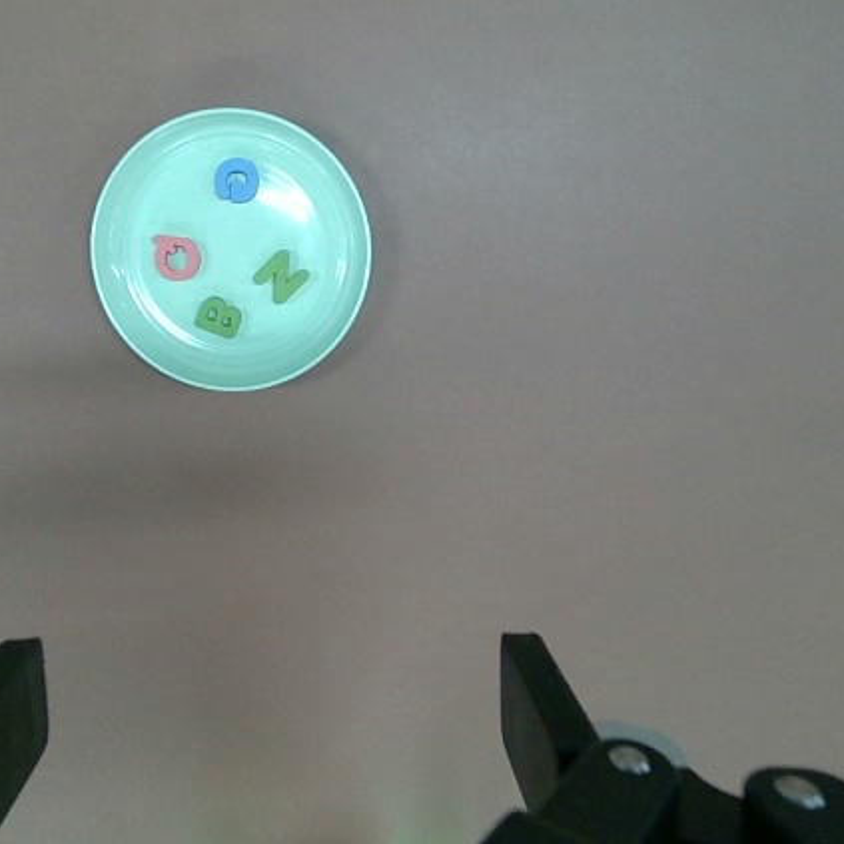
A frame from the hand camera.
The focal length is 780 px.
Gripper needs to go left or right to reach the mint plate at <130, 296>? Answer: left
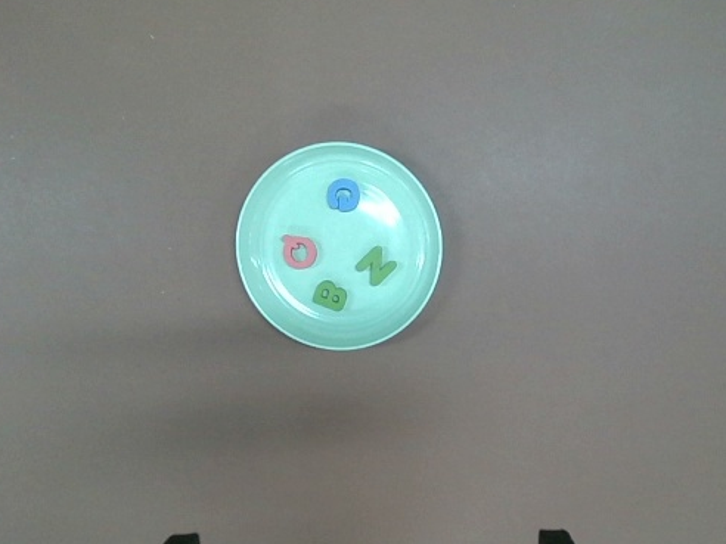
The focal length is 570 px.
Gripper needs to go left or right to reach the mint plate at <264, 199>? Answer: left
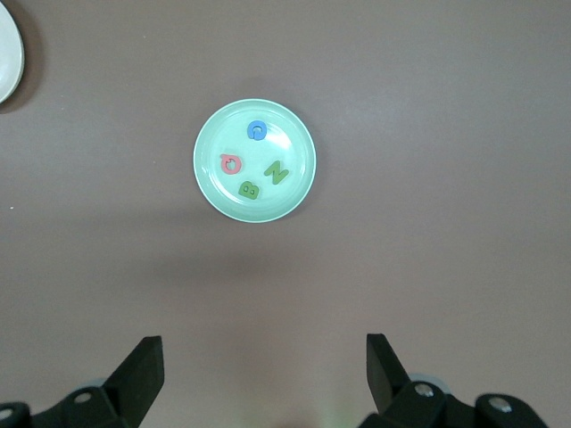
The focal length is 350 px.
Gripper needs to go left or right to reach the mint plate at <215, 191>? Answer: left
